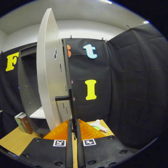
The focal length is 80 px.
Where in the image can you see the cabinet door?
(48, 76)

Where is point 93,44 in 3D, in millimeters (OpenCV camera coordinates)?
(185, -776, 1131)

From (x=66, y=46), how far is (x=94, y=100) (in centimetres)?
96.7

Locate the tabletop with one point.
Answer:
[17,140]

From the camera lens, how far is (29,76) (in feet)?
1.81

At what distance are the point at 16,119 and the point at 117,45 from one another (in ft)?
5.54

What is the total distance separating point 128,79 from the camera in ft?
2.90

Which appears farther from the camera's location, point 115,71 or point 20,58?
point 115,71

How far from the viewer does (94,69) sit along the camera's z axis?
3.748ft

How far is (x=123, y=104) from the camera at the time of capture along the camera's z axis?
0.98 metres

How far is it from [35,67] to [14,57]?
587 millimetres

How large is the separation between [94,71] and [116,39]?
2.386 ft

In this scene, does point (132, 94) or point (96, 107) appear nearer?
point (132, 94)

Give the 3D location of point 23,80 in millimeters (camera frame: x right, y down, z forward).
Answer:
(-463, -41, 462)

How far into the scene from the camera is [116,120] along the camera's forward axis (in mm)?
1100

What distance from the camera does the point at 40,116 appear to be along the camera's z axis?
460 millimetres

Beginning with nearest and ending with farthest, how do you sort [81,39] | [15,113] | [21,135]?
1. [21,135]
2. [15,113]
3. [81,39]

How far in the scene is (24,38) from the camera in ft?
2.58

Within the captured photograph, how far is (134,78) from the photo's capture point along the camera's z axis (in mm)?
777
